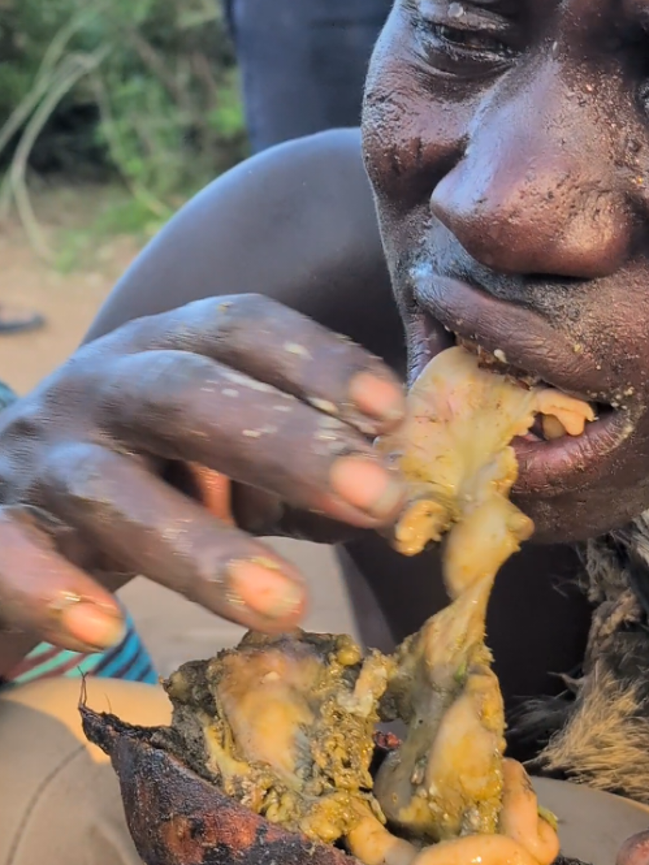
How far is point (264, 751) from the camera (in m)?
0.39
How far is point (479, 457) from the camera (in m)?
0.39
